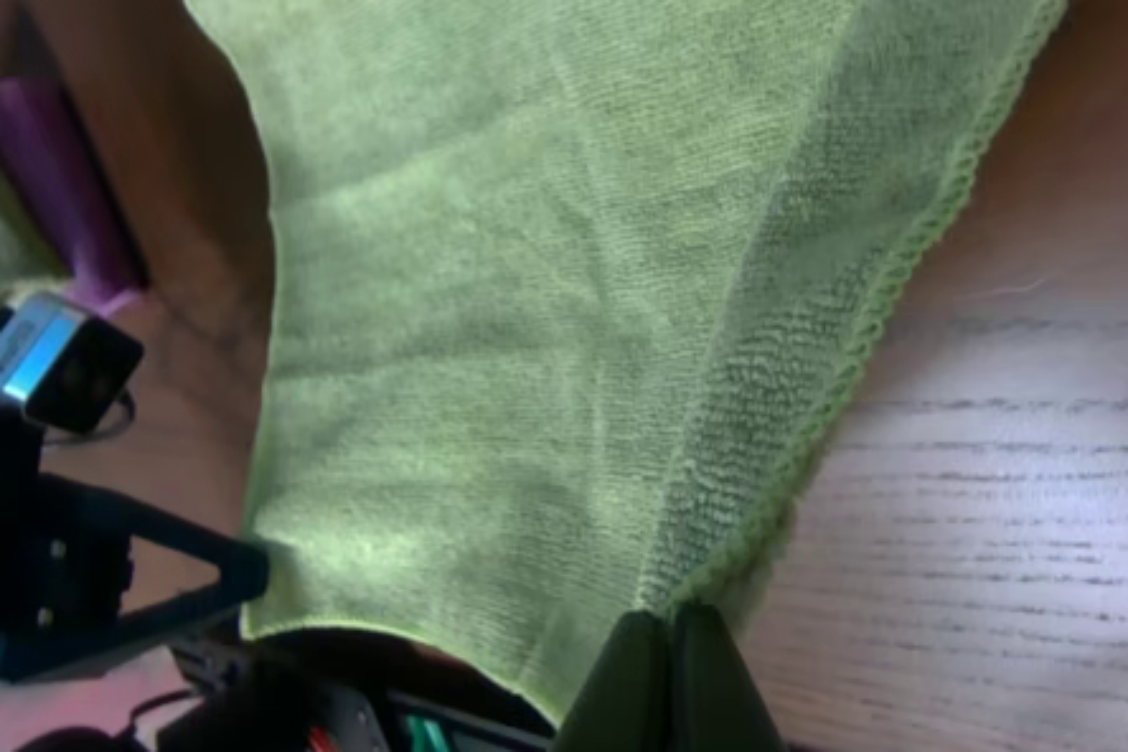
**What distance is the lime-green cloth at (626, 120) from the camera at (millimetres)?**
The lime-green cloth at (626, 120) sits about 203 millimetres away.

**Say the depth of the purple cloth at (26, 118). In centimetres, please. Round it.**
Maybe 41 centimetres.

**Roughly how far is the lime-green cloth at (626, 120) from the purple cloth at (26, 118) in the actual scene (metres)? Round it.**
I'd say 0.38 metres.

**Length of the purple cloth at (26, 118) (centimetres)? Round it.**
About 12 centimetres, I think.

